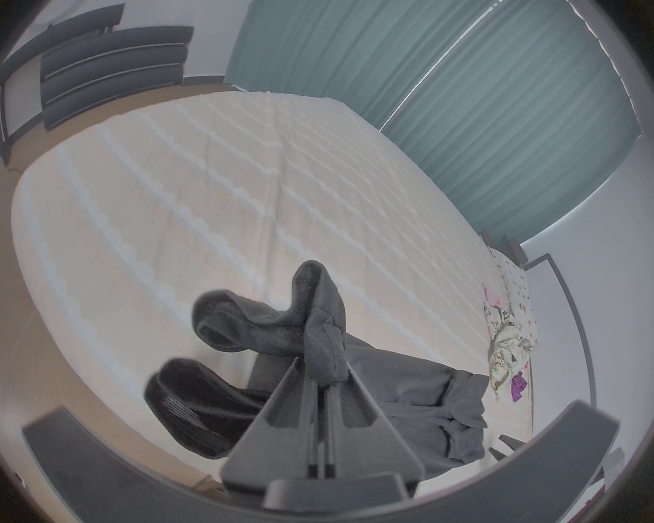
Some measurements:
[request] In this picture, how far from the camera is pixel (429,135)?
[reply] 114.5 centimeters.
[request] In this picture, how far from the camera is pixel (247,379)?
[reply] 13.7 centimeters.
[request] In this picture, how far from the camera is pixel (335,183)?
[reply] 35.8 centimeters.
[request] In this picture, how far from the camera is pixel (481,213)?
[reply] 137.7 centimeters.
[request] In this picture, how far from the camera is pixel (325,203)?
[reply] 31.0 centimeters.
